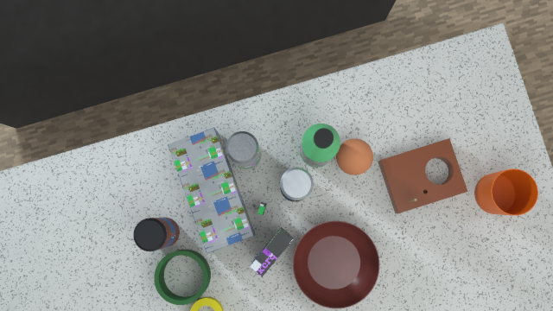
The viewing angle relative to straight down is 5°.
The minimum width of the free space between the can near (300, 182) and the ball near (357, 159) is 58 mm.
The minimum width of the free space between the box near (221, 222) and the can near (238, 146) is 8 mm.
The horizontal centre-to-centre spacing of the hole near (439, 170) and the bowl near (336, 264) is 245 mm.
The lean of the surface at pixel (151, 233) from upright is 90°.
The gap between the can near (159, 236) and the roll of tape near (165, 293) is 12 mm.
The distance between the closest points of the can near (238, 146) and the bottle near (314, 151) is 69 mm.
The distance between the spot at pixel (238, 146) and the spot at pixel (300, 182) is 115 mm.
